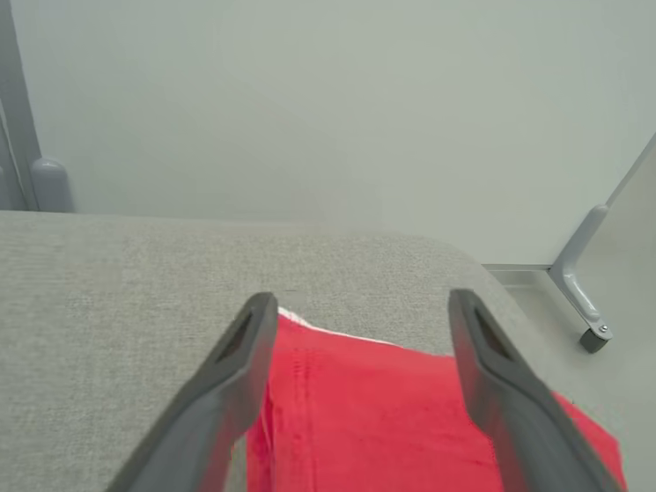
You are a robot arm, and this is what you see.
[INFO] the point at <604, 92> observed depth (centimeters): 69.2
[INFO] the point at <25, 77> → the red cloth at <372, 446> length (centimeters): 56.5
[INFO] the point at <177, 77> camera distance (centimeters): 54.2
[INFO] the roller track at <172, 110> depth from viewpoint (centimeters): Not found.
